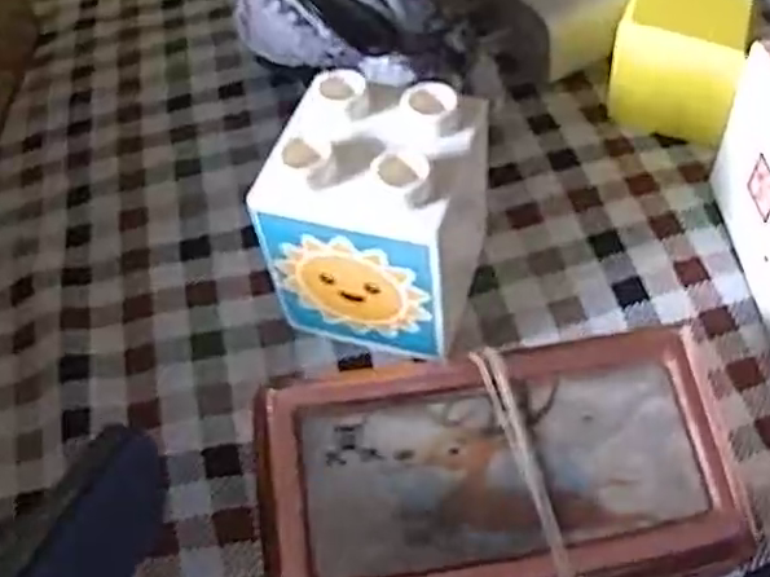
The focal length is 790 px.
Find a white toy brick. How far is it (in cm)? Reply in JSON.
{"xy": [369, 201], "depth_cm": 11.8}
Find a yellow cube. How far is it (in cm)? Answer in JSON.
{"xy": [678, 54], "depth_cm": 16.4}
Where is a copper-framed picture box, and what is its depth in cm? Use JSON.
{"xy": [397, 510], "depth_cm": 10.8}
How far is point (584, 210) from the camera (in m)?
0.166
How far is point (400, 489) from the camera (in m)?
0.110
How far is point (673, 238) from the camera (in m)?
0.161
